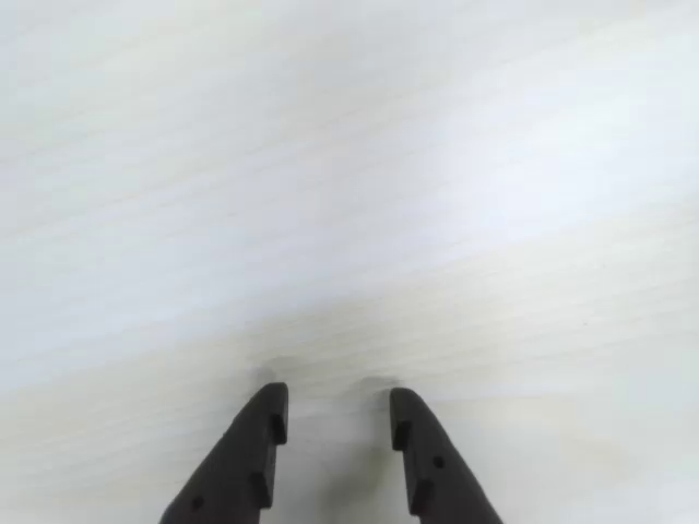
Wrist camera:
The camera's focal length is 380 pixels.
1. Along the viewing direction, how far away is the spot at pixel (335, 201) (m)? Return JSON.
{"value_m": 0.132}
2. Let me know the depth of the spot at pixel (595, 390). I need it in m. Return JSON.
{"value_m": 0.123}
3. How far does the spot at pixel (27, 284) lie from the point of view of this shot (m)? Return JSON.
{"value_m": 0.147}
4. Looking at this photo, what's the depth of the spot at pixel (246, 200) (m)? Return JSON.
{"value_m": 0.135}
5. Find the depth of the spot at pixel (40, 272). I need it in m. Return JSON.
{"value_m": 0.146}
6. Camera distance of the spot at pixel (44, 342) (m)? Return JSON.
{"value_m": 0.146}
